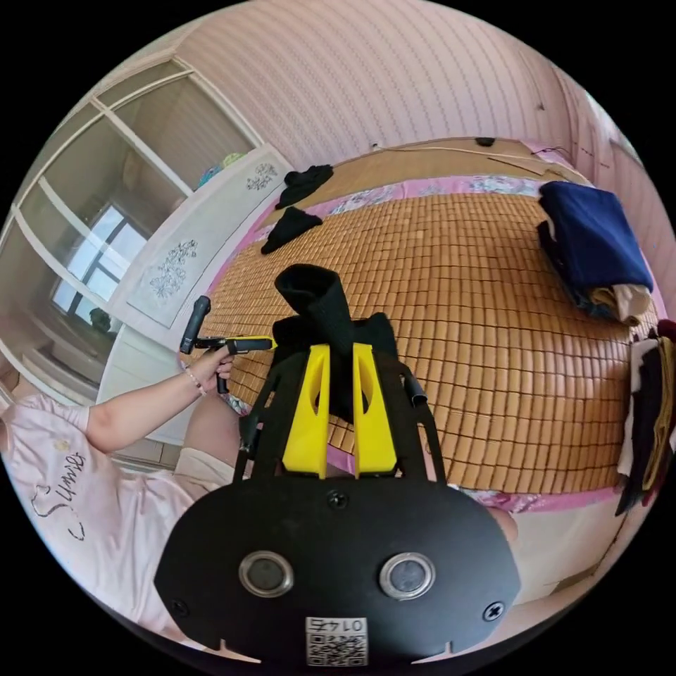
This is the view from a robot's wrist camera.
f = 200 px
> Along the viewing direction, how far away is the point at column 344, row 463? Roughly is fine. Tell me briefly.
About 331 millimetres.
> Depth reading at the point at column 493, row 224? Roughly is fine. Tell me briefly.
375 millimetres or so.
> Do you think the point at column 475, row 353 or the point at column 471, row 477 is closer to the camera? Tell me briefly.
Should be the point at column 471, row 477.
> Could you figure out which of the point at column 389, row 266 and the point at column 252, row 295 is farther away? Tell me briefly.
The point at column 252, row 295 is the more distant one.
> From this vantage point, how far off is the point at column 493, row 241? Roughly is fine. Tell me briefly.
It's about 361 millimetres away.
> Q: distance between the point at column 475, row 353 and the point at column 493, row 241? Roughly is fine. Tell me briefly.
roughly 317 millimetres
